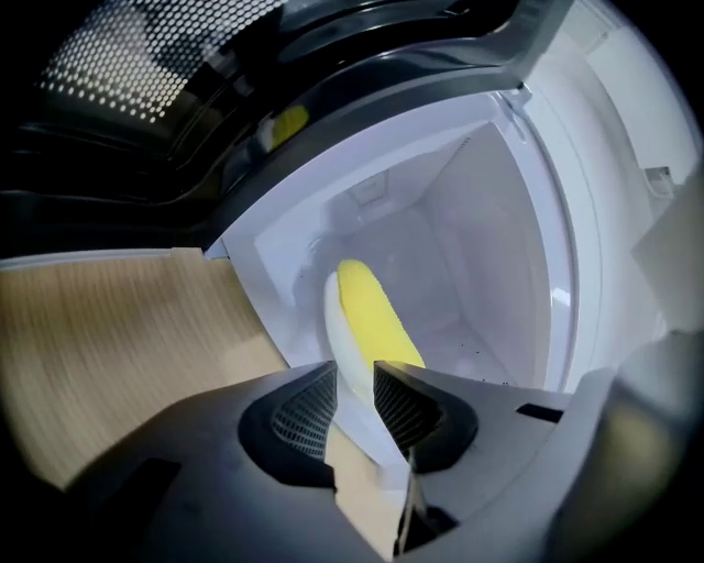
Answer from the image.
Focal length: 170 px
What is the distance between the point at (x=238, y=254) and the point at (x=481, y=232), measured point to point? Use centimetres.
25.3 centimetres
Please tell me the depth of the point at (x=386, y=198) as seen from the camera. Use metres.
0.252 metres
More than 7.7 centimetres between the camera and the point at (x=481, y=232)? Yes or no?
yes
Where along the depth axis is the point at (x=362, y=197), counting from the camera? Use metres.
0.209 metres
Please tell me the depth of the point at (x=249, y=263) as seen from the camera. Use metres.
0.102 metres
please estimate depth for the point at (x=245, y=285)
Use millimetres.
104 millimetres
